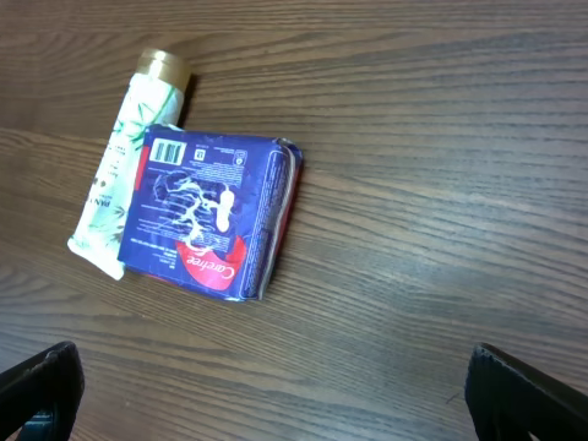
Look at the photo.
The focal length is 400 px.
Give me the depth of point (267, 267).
301 mm
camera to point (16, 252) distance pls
444 mm
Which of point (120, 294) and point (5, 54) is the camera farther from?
point (5, 54)
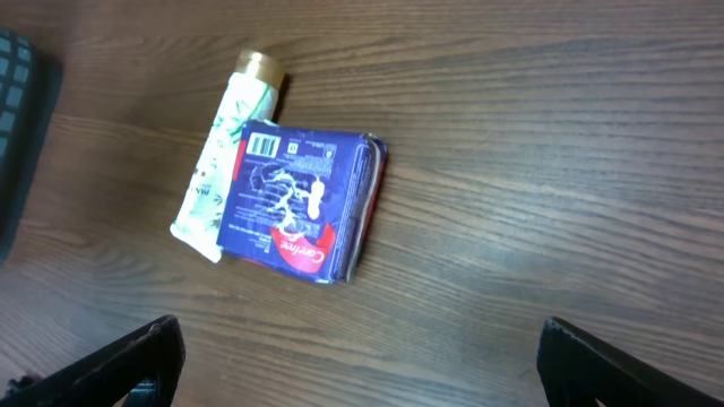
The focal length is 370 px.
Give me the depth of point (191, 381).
390 mm
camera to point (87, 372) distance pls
64 mm
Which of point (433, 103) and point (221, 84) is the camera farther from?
point (221, 84)
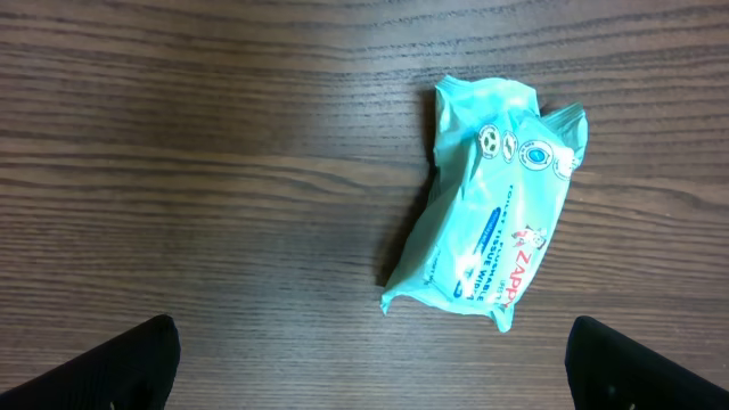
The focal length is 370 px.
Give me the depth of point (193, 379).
218 mm
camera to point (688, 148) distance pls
203 mm
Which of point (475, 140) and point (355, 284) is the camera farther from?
point (355, 284)
